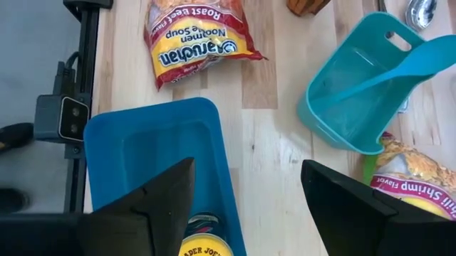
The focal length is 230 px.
Operator: Lining up with the noodle packet at 196,39 — what's the left/right and up/down move for the gripper?
Robot: left 1.8 inches and up 2.3 inches
Operator: Lining up with the shrimp packet at 409,174 — what's the left/right and up/down move for the gripper?
Robot: right 7.4 inches and down 3.1 inches
Operator: Lining up with the round tin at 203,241 — what's the left/right and up/down move for the gripper?
Robot: left 1.1 inches and down 3.2 inches
Operator: gripper axis vs the blue bin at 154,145: inside 2 inches?
Robot: nope
Operator: What is the depth gap between the gripper fingertips and the blue bin, along the approach direction only?
Robot: 6.2 inches
Operator: Would moving the gripper 3 inches in its pointing direction leave it still before the noodle packet at 196,39?
Robot: yep
Operator: In the approach direction, what's the distance between the fingertips and the shrimp packet at 409,174?
Robot: 4.8 inches
Operator: What forward distance along the gripper's axis separates the fingertips from the round tin?
Robot: 1.3 inches
